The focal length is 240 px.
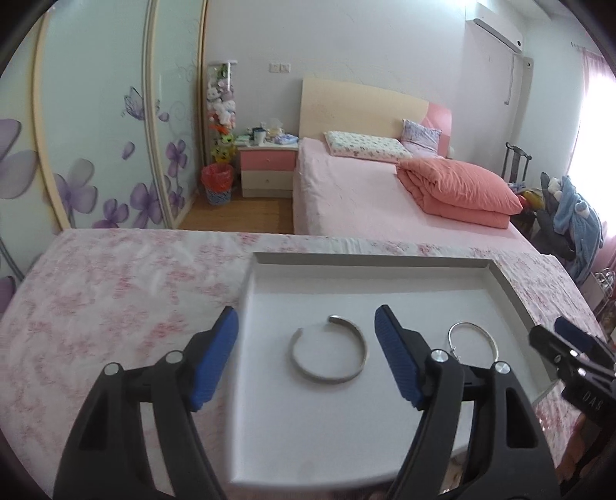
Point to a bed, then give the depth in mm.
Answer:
(365, 200), 1126 mm

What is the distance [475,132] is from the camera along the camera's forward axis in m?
1.914

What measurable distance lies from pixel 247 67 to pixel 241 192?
115.6 centimetres

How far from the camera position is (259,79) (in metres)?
1.608

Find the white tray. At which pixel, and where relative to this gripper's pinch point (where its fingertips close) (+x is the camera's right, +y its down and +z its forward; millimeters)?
[369,259], offset (69, -25, 123)

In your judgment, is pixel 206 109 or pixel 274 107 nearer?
pixel 206 109

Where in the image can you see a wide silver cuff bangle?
(327, 350)

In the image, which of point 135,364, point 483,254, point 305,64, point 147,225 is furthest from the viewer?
point 305,64

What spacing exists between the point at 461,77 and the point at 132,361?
2.913 meters

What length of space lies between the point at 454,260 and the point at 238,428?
0.299 m

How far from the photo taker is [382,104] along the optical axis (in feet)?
5.693

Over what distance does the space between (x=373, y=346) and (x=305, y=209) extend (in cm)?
95.2

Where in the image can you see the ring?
[473, 342]

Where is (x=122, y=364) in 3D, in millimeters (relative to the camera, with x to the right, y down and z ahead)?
(-171, 106, 150)

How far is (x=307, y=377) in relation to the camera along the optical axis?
0.173 m

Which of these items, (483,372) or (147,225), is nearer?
(483,372)

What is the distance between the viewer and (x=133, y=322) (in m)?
0.188

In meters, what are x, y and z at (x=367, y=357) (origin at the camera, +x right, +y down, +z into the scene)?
(0.052, 0.092, 0.186)

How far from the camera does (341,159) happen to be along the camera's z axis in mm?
1563

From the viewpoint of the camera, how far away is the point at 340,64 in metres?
1.559

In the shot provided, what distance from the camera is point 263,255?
0.240m
